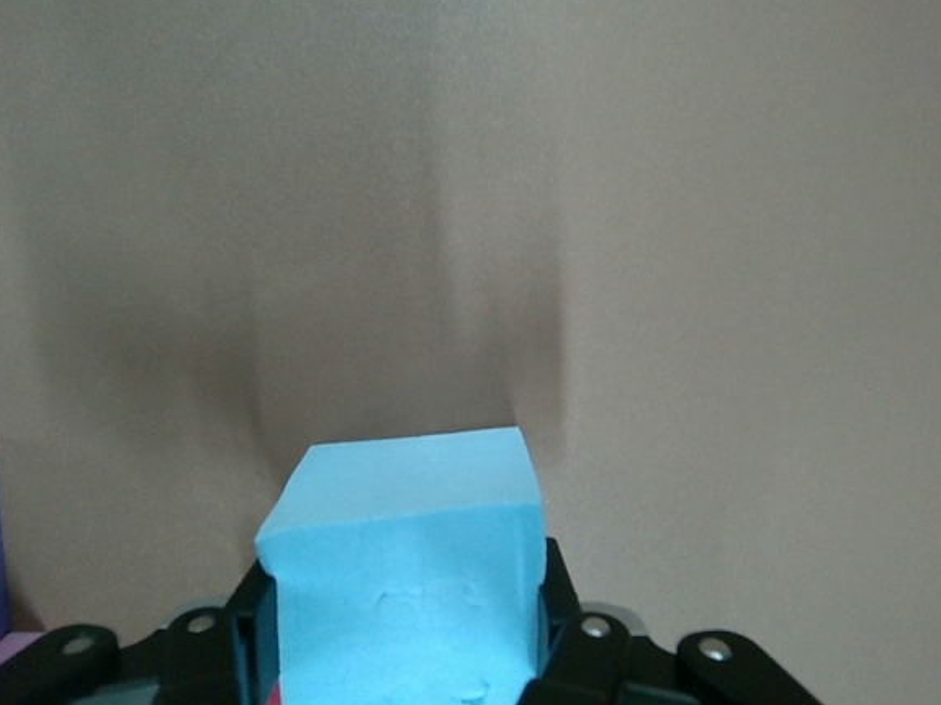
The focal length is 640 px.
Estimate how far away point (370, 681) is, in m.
0.130
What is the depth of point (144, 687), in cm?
10.4
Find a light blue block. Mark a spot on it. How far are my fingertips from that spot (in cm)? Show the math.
Where the fingertips would meet: pixel (413, 590), depth ≈ 16.4 cm
Light blue block: pixel (403, 547), depth ≈ 12.7 cm
Forward = object depth - fingertip depth = 12.7 - 16.4 = -3.7 cm
Right of the fingertips ≈ 0.0 cm
Down from the fingertips ≈ -2.3 cm
Distance = √(forward² + right² + down²) = √((-3.7)² + 0.0² + (-2.3)²) = 4.4 cm
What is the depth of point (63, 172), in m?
0.165
